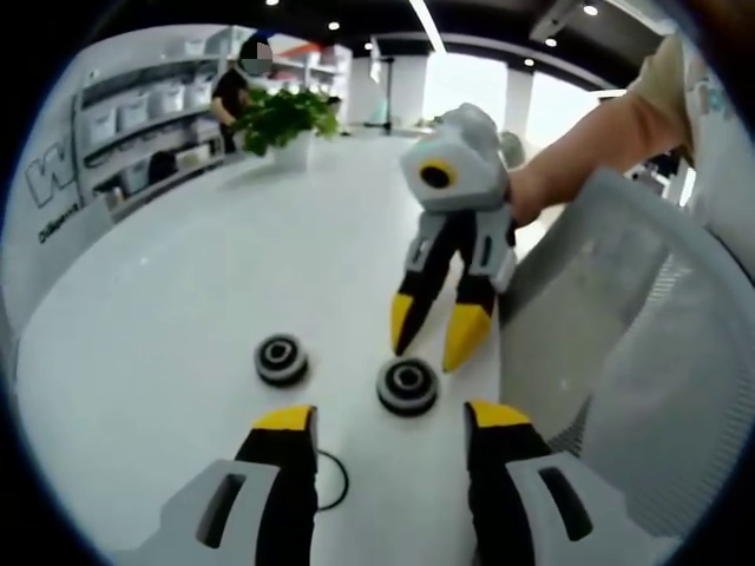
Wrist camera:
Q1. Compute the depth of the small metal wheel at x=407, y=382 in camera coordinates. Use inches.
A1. Roughly 6.3 in.

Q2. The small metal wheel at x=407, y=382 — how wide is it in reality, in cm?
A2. I'd say 4.1 cm.

